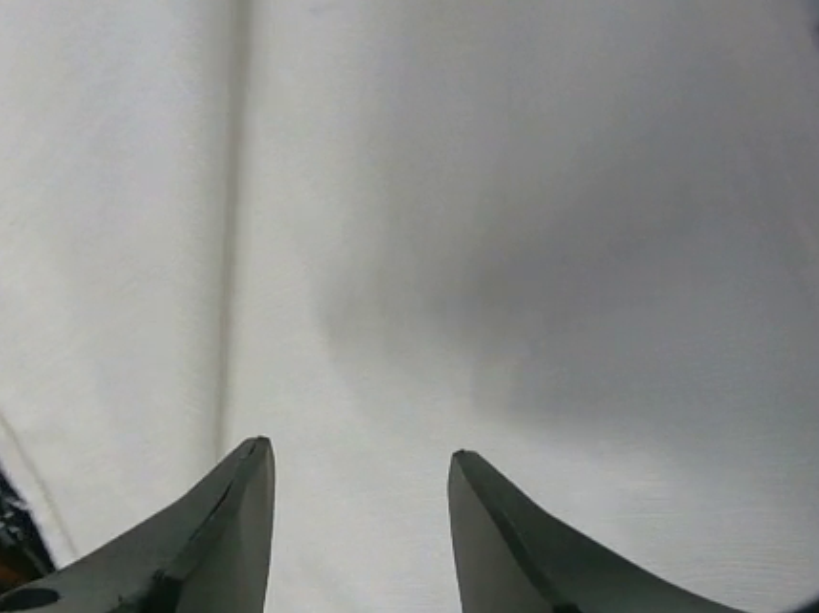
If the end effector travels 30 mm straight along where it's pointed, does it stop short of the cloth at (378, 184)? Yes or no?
Yes.
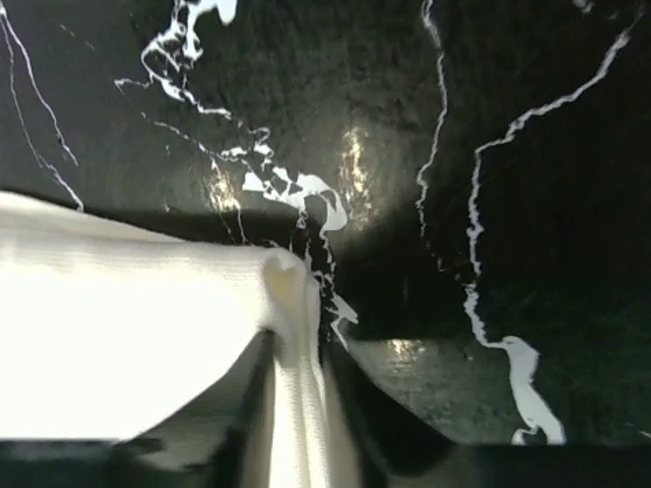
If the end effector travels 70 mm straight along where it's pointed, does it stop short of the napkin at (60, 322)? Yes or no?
No.
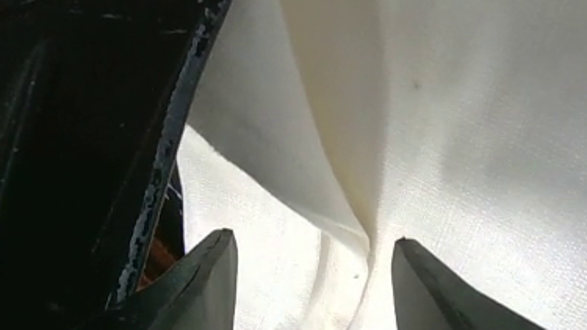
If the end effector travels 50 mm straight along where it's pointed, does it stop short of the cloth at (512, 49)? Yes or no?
No.
